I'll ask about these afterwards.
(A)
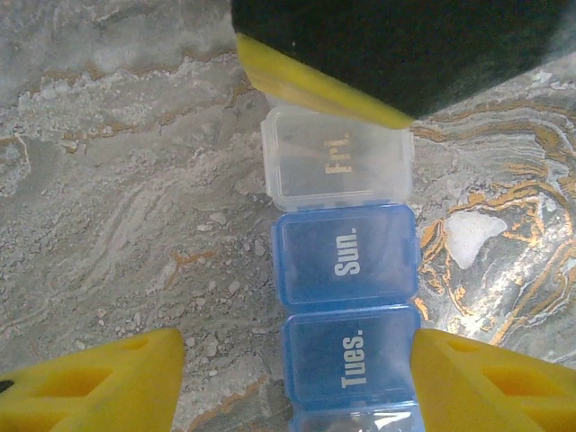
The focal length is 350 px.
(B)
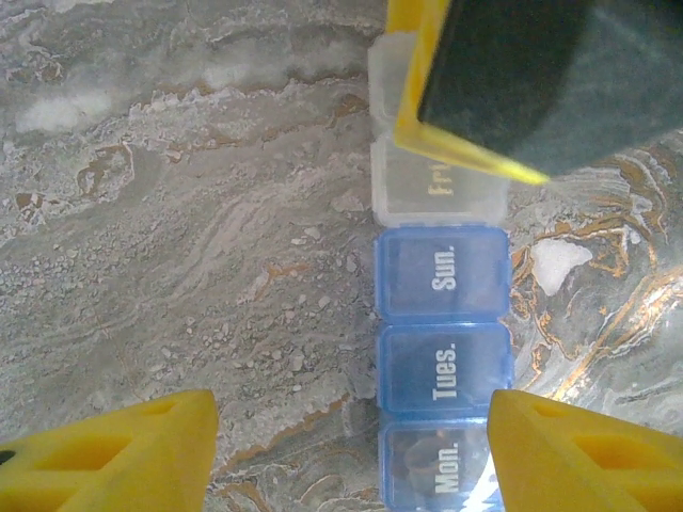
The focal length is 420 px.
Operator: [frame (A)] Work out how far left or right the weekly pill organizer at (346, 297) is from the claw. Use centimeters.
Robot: right 1.4
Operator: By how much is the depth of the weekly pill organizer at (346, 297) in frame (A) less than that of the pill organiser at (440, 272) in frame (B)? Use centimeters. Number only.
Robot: 2.5
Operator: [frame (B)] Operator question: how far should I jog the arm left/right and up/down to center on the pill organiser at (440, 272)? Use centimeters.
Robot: right 2.6; up 1.4
